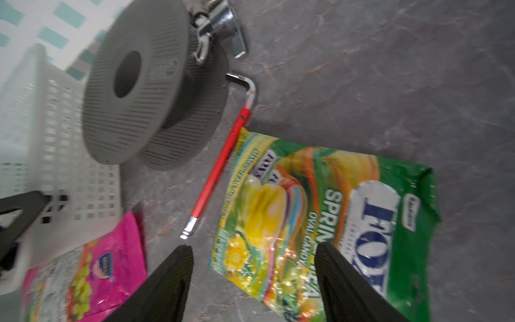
### If you stood in front of the camera facing into its lens, which hand would be on the side of the grey perforated spool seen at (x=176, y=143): right or left?
right

### If this photo were flipped top-to-bottom, on which side of centre would the grey perforated spool be: left or right?
left

